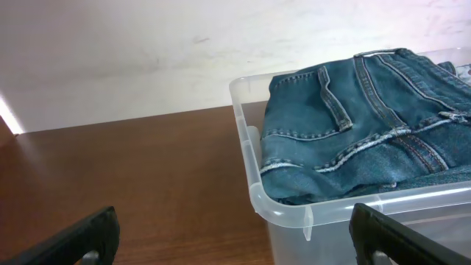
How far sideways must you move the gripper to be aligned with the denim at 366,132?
Right by 11.3 cm.
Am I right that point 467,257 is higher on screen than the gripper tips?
Nope.
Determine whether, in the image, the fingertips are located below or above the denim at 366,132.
Below.
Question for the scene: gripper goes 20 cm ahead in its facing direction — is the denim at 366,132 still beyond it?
Nope.
